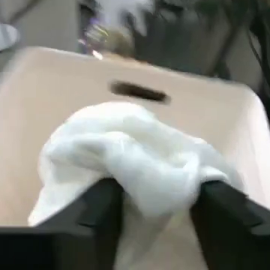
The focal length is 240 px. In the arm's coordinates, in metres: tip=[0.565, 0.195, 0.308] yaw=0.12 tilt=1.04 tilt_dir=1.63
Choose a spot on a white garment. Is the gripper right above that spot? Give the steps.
White garment: at (135, 153)
Going straight down, the gripper lands at: (159, 179)
Error right in the picture ≈ -0.012 m
Error up in the picture ≈ -0.003 m
Picture right, in the arm's axes = (cos(yaw), sin(yaw)) = (cos(0.12), sin(0.12)) = (0.993, 0.120)
Picture up, in the arm's axes = (-sin(yaw), cos(yaw)) = (-0.120, 0.993)
Move = error right · picture right + error up · picture up = -0.012 · (0.993, 0.120) + (-0.003) · (-0.120, 0.993) = (-0.012, -0.004) m
Goal = tip + move = (0.565, 0.195) + (-0.012, -0.004) = (0.553, 0.191) m
Length of the move = √((-0.012)² + (-0.004)²) = 0.013 m
Lined up (within 0.02 m)? 0.013 < 0.02, so yes
